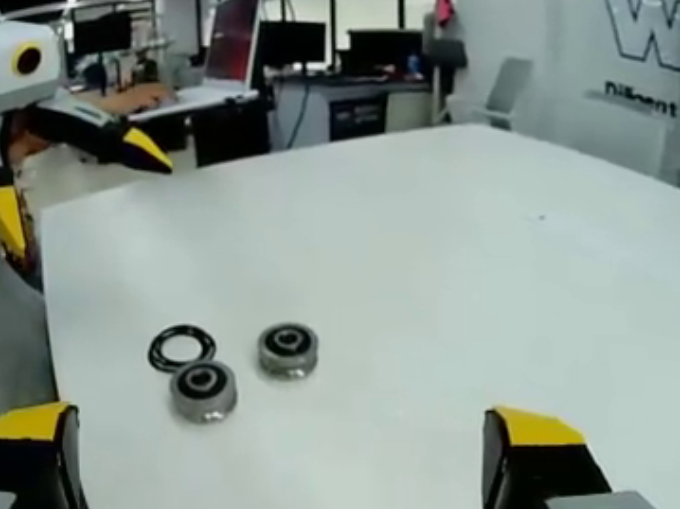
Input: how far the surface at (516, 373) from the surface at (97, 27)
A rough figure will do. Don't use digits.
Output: Three hundred sixty centimetres
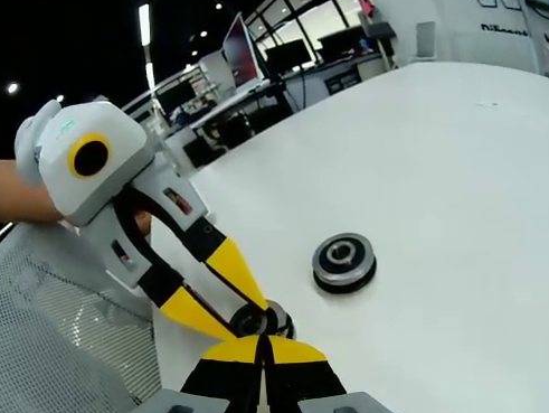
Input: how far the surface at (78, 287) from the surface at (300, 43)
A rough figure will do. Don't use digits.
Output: Two hundred eighty-eight centimetres
